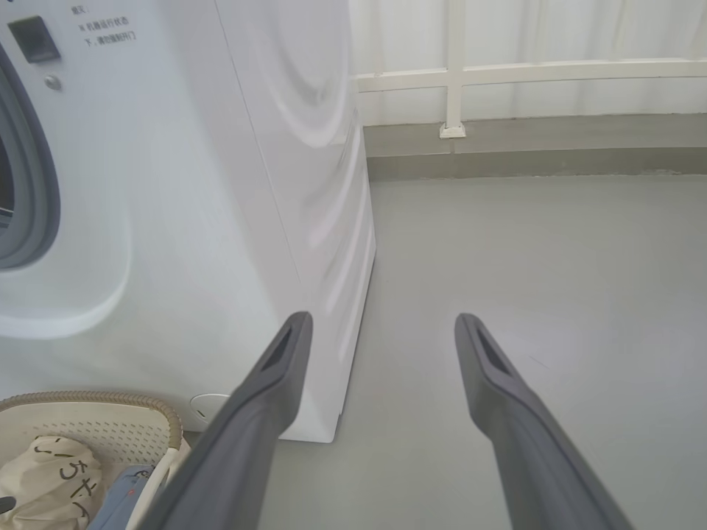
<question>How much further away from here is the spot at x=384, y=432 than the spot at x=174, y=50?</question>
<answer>Around 11.1 inches.</answer>
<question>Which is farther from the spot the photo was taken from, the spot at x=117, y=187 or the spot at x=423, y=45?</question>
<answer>The spot at x=423, y=45.</answer>
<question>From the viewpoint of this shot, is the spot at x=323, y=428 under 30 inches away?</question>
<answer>Yes.</answer>
